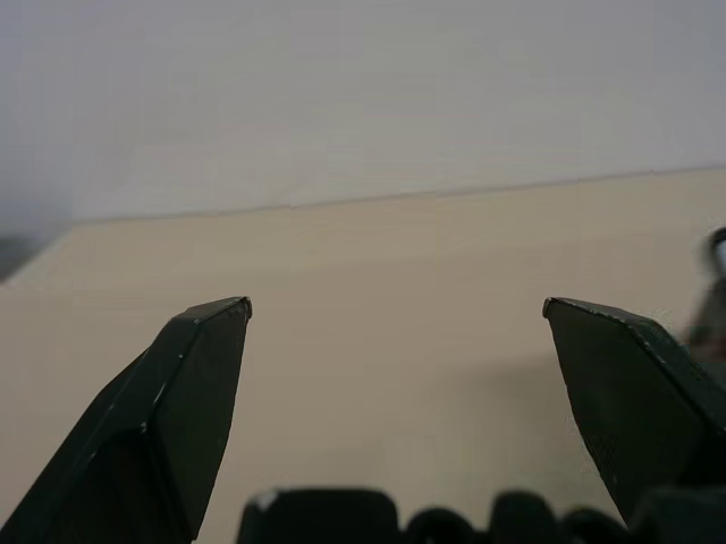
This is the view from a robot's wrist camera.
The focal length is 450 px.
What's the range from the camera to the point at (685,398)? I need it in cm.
About 6.2 cm
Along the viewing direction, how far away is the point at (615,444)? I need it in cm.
About 7.6 cm
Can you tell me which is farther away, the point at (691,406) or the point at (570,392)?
The point at (570,392)
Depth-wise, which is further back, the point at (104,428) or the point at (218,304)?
The point at (218,304)
